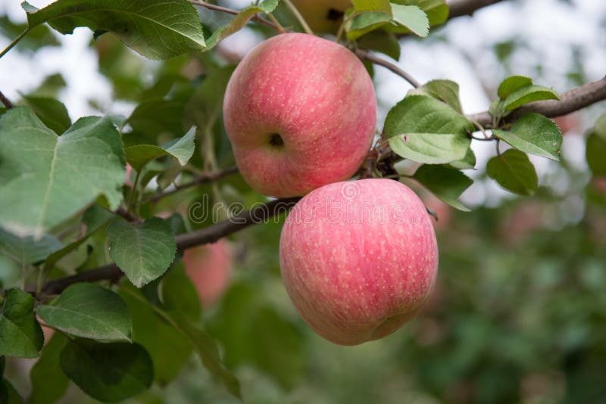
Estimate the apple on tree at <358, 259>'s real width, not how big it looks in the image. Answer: 7.9 cm
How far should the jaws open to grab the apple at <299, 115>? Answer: 8.1 cm
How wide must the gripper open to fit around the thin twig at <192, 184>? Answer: 0.3 cm
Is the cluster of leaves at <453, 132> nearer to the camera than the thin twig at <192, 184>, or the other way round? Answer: The cluster of leaves
